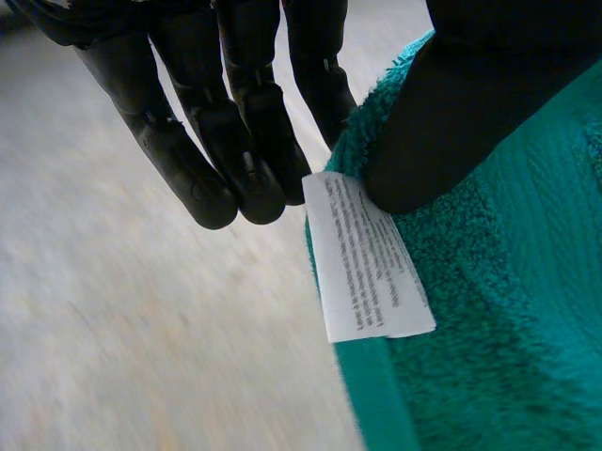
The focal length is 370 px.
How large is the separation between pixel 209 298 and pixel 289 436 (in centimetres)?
23.3

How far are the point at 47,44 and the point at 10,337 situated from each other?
2.796 ft

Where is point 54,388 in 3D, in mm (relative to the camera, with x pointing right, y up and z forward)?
(-355, -230, 525)

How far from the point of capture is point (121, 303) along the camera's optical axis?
1.941 ft

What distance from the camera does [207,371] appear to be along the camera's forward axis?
0.524 meters

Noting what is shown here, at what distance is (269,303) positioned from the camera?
572 mm

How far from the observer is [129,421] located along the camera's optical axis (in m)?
0.495

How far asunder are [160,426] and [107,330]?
0.568 feet

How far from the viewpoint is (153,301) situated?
0.589 metres

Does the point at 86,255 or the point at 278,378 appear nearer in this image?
the point at 278,378

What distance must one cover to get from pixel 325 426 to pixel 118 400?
29.0 cm

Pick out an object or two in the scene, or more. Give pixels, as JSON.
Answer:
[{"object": "towel", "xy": [489, 310]}, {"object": "white care label", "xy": [367, 258]}]

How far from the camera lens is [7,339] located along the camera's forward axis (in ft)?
1.860

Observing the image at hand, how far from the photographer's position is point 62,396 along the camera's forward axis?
1.701 ft

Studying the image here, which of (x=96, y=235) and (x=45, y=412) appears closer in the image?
(x=45, y=412)

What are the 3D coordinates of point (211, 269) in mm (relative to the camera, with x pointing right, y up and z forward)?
(-150, -67, 612)

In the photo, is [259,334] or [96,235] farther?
[96,235]

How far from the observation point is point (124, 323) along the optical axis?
0.571 metres
